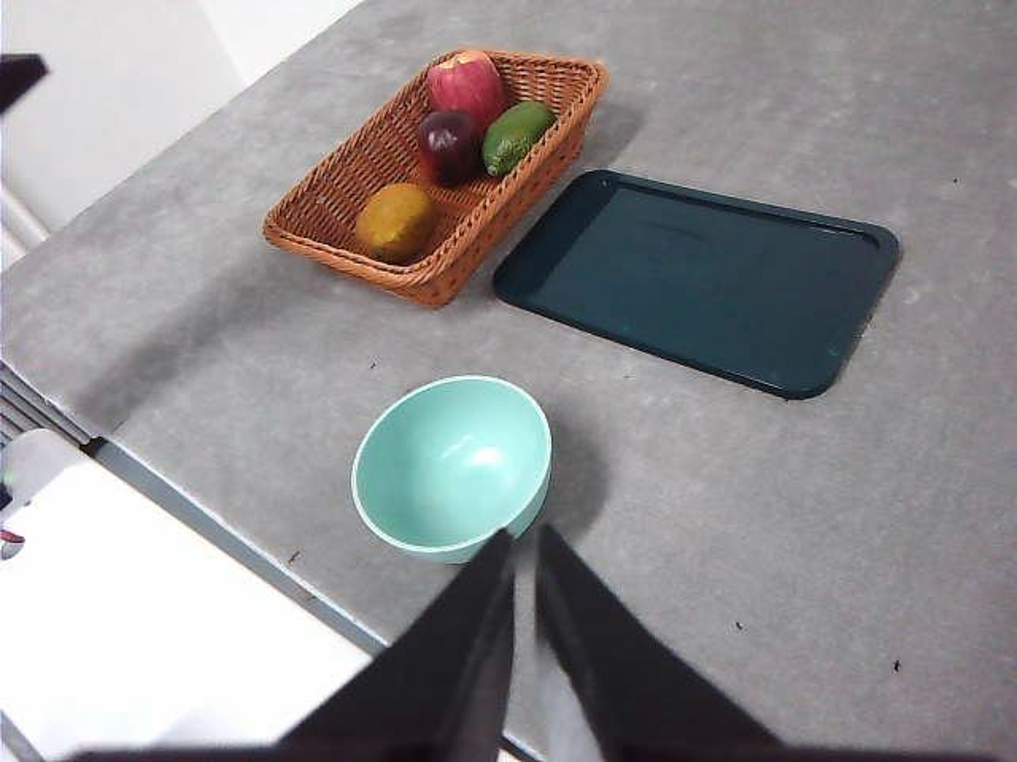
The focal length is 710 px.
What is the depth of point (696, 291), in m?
0.521
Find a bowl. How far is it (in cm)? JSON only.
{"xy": [453, 464], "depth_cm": 45.4}
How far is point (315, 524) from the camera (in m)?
0.473
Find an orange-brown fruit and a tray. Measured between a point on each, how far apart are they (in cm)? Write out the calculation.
Orange-brown fruit: pixel (396, 221), depth ~ 56.7 cm
Tray: pixel (701, 278), depth ~ 52.7 cm
Gap in the image plane ~ 23.7 cm
Depth gap = 56.7 - 52.7 = 4.0 cm
Distance = sqrt(gap in the image plane**2 + depth gap**2) = sqrt(23.7**2 + 4.0**2) = 24.0 cm
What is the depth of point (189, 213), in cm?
75.0
